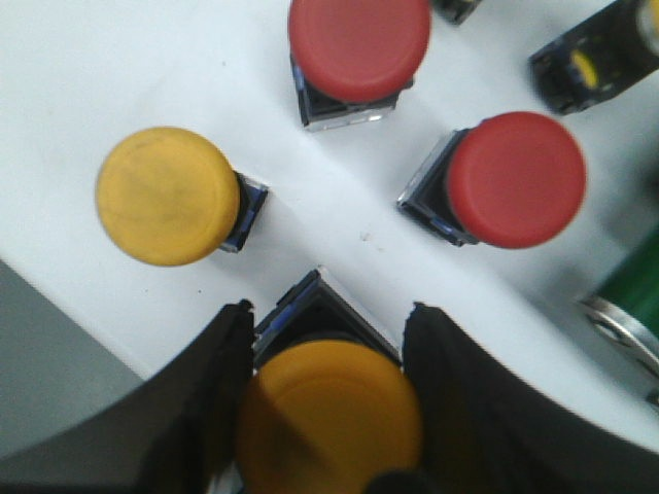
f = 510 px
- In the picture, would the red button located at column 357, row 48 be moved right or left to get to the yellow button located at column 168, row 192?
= left
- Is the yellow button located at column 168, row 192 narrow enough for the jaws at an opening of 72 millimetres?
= Yes.
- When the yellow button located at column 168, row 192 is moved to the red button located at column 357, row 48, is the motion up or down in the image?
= up
